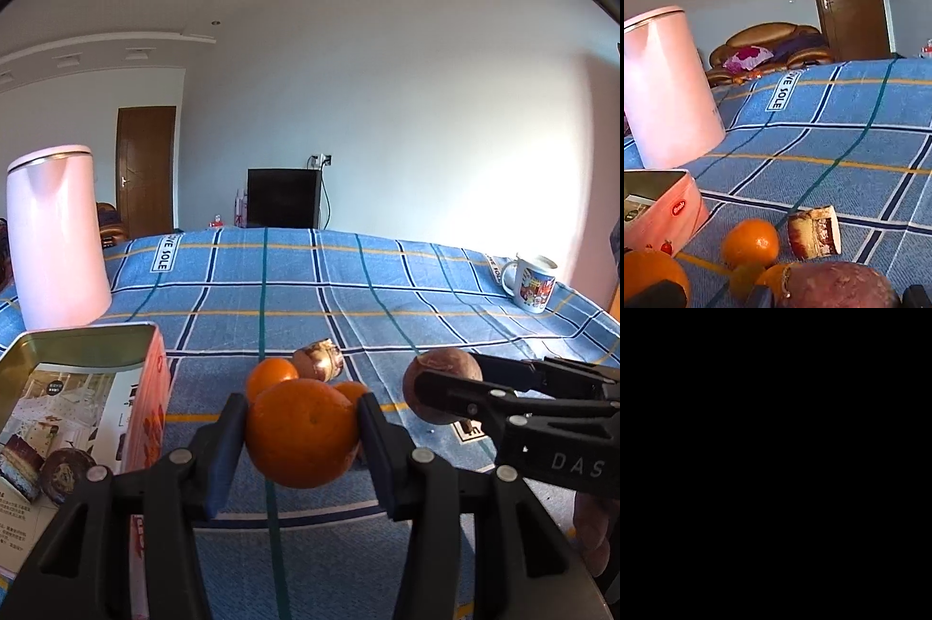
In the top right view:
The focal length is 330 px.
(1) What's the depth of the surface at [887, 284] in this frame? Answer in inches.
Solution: 4.1 in
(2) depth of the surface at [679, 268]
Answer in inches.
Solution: 5.8 in
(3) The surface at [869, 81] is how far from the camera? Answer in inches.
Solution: 16.3 in
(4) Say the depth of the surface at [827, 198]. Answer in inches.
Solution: 10.6 in
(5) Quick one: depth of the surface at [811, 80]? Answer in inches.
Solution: 18.6 in
